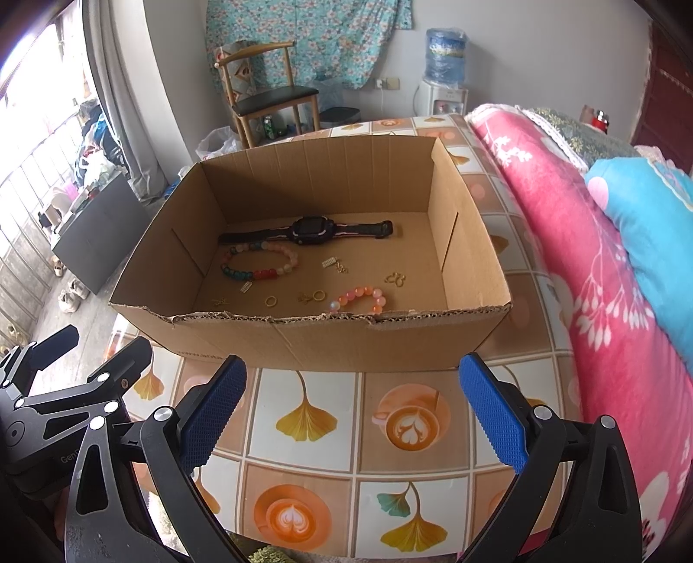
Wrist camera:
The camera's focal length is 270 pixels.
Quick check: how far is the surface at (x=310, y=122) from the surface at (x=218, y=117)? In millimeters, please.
Approx. 689 millimeters
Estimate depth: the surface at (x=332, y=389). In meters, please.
Approx. 0.22 meters
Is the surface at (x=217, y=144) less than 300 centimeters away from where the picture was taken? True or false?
True
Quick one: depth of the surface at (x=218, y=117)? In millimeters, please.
Approx. 1427 millimeters
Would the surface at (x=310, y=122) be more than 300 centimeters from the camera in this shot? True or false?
False
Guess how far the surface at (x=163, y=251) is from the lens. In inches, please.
Approx. 9 inches
